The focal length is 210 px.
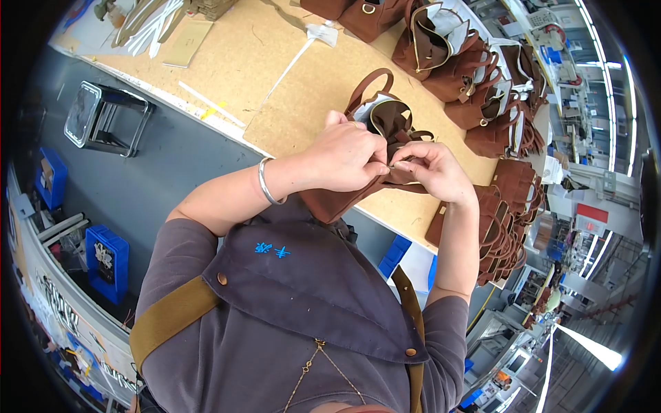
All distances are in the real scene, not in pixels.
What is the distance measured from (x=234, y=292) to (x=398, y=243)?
4.911ft

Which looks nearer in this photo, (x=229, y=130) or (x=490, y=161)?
(x=229, y=130)

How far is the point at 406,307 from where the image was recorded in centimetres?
27.2

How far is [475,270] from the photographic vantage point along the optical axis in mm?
277

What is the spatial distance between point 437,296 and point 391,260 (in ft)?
3.88

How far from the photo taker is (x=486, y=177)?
0.75m

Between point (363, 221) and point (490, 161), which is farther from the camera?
point (363, 221)

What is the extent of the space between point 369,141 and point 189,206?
232 millimetres

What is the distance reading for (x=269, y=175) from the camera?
0.22 metres

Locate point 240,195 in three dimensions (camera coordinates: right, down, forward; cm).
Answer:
(-10.5, -0.9, 22.7)

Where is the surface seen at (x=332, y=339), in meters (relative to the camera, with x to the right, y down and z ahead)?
(0.000, 0.119, 0.157)

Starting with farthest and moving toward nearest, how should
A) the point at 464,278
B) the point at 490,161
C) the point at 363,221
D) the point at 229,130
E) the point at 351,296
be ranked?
1. the point at 363,221
2. the point at 490,161
3. the point at 229,130
4. the point at 464,278
5. the point at 351,296

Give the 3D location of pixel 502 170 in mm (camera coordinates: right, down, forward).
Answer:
(756, -144, 714)

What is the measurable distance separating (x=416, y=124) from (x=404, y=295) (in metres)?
0.52

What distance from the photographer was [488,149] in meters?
0.59

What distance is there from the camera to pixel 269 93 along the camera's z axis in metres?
0.46

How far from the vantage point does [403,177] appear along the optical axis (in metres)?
0.28

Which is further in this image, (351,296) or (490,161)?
(490,161)

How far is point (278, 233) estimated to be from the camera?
257mm

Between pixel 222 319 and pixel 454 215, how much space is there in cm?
30.5

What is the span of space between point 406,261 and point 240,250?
125.9 cm

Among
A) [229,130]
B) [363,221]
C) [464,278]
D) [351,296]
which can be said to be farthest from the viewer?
[363,221]

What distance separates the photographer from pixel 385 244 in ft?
5.06
